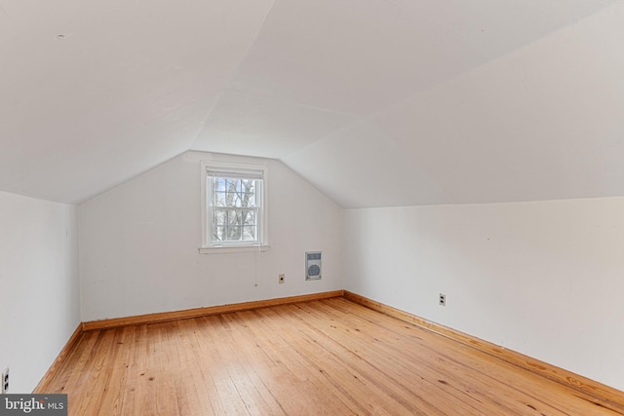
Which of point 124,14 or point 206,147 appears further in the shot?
point 206,147

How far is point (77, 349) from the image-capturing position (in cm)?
285

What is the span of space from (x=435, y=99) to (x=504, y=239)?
1.44 m

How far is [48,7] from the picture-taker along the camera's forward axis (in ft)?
2.12

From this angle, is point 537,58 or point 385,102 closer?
point 537,58

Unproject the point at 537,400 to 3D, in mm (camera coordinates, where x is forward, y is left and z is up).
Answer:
(2021, -1447, -1238)

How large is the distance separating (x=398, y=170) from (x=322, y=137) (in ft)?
2.70

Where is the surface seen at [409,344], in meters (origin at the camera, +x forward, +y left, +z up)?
(2.96, -0.92, -1.28)

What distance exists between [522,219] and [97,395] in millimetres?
3395

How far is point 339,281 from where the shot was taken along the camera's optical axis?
482 centimetres

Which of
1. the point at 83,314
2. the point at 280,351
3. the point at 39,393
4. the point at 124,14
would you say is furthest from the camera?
the point at 83,314

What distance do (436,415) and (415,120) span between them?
6.34ft

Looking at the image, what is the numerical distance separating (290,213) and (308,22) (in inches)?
127

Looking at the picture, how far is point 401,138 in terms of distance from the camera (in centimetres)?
258

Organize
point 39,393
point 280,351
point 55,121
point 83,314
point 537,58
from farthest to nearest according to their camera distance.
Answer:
1. point 83,314
2. point 280,351
3. point 39,393
4. point 537,58
5. point 55,121

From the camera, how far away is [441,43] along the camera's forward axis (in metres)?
1.52

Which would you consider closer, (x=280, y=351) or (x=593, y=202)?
(x=593, y=202)

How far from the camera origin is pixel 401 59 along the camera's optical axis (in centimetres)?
168

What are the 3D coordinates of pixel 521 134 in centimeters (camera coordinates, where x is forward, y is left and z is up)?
(196, -130, 45)

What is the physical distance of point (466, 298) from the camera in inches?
118

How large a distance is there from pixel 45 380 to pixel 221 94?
233 cm

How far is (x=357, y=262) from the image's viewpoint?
4551 millimetres

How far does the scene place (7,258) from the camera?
1627mm
